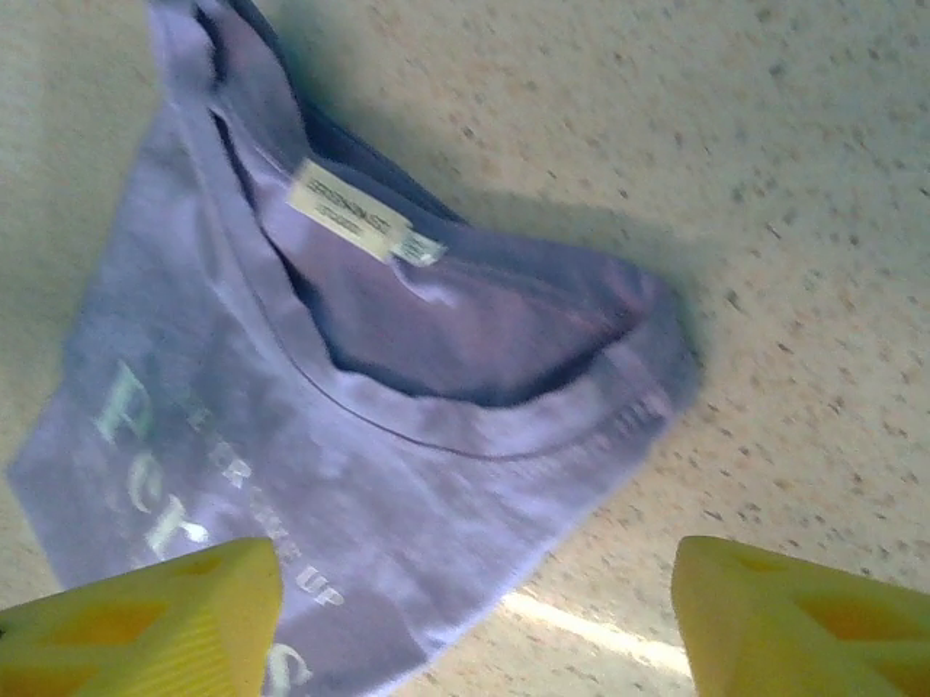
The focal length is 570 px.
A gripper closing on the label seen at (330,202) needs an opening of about 1.6 cm.
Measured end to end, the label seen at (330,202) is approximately 5.3 cm.
